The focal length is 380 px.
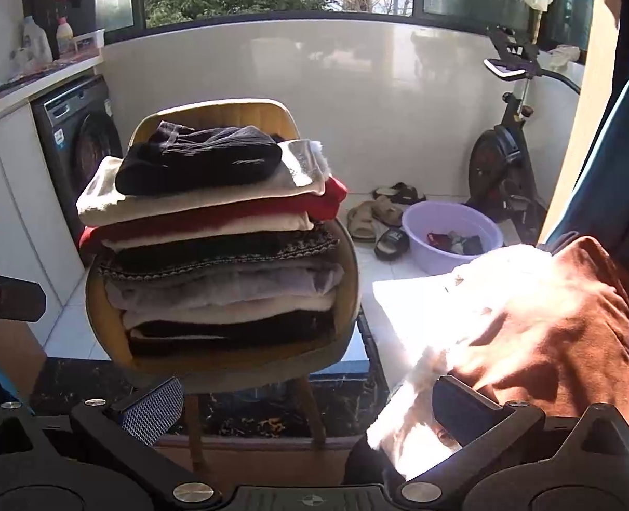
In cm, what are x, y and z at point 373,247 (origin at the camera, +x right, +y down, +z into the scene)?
(22.1, -3.1, 145.8)

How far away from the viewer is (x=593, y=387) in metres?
0.328

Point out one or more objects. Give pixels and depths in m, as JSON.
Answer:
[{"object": "blue curtain", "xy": [601, 174], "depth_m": 0.443}]

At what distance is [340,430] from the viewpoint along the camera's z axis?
2.564 feet

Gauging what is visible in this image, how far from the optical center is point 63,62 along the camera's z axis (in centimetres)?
107.8

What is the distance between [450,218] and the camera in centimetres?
140.1

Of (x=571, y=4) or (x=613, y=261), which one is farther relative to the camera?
(x=571, y=4)

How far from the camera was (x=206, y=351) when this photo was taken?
0.546 metres

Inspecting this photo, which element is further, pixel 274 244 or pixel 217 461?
pixel 217 461

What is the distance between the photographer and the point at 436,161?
1.732 m

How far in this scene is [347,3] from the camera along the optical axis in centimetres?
135.4

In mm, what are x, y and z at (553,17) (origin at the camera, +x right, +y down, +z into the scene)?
(995, -1020, 1164)

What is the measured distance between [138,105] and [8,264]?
2.890ft

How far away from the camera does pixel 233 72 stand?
1411 mm

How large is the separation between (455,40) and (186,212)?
1.476m

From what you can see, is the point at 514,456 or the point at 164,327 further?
the point at 164,327

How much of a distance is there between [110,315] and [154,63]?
1220 millimetres

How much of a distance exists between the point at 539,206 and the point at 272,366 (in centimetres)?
94.8
